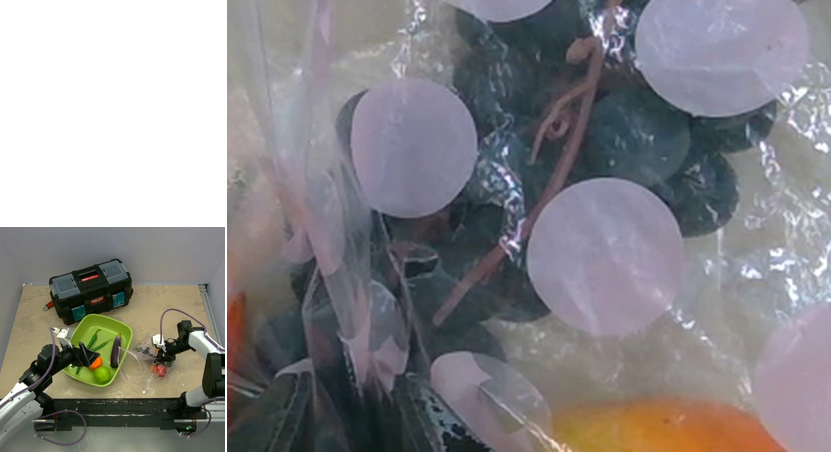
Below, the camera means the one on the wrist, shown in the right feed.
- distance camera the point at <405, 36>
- The camera is 18.9 centimetres from the point at <405, 36>.
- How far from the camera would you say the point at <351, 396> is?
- About 14.3 centimetres from the camera.
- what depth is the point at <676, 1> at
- I'd say 15.0 centimetres.
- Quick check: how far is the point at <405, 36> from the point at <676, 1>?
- I'd say 6.4 centimetres.
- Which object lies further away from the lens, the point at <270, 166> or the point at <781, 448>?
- The point at <270, 166> is the more distant one.
